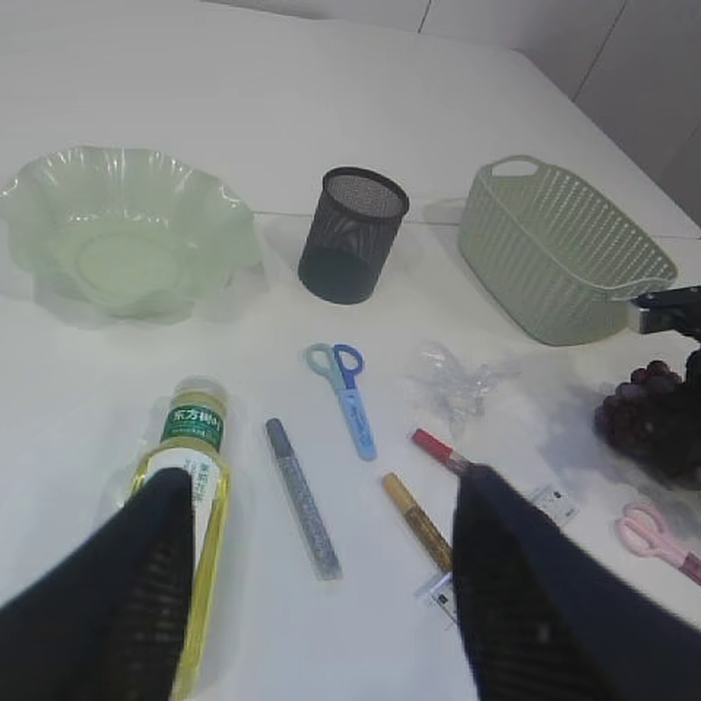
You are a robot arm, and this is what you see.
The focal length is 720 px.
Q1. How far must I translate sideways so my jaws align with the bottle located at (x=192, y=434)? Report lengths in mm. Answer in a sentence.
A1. To line the gripper up with the bottle located at (x=192, y=434), it needs to move 84 millimeters to the left.

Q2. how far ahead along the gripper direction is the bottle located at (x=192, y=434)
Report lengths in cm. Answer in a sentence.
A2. The gripper's remaining advance to be level with the bottle located at (x=192, y=434) is 31.3 centimeters.

